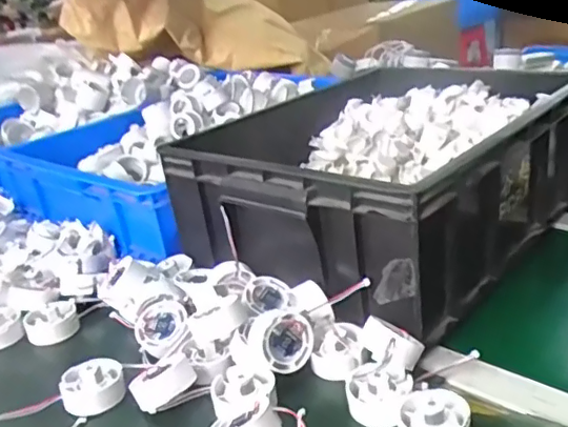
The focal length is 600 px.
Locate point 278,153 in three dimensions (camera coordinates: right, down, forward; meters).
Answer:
(-0.008, -0.081, 0.815)

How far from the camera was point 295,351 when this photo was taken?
542mm

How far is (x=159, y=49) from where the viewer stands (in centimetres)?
135.6

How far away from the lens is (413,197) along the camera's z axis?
0.487 metres

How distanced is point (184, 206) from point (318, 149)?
0.219 metres

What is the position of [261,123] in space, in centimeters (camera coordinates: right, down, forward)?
(-2.9, -11.4, 77.2)

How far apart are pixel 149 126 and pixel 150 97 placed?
10.3cm

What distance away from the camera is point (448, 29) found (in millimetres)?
2117

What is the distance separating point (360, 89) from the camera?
0.924 metres

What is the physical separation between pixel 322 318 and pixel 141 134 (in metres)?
0.624

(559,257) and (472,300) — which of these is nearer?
(472,300)

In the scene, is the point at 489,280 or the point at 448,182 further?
the point at 489,280

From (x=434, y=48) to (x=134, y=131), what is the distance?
132.7cm

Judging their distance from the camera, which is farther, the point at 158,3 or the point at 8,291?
the point at 158,3

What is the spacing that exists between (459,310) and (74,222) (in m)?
0.562

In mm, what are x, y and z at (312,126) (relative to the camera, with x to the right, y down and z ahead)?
(41, -123, 856)

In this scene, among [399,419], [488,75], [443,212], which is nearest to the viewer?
[399,419]

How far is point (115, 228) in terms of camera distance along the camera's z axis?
0.833 metres

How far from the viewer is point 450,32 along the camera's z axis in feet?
6.989

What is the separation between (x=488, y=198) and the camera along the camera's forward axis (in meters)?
0.598

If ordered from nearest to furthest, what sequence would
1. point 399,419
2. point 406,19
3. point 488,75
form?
point 399,419 → point 488,75 → point 406,19

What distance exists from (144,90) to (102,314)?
558 millimetres

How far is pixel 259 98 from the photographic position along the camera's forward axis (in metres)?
1.021
